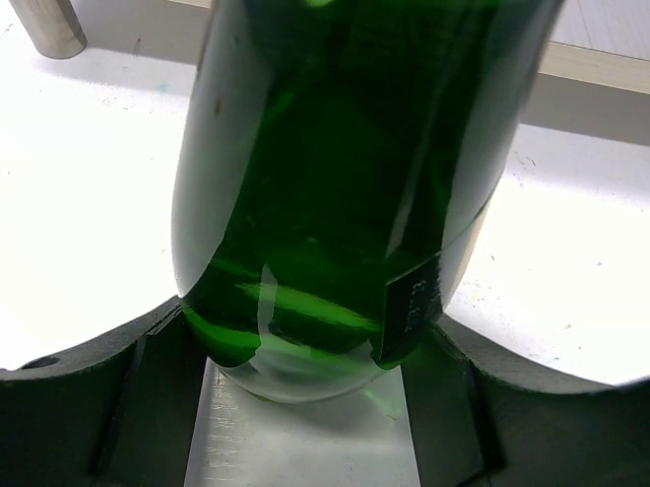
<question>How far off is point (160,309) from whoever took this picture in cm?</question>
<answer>about 12.4cm</answer>
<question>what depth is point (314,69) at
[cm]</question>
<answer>about 6.5cm</answer>
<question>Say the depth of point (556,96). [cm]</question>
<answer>about 25.3cm</answer>
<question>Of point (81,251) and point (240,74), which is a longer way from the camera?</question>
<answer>point (81,251)</answer>
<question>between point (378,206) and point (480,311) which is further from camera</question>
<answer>point (480,311)</answer>
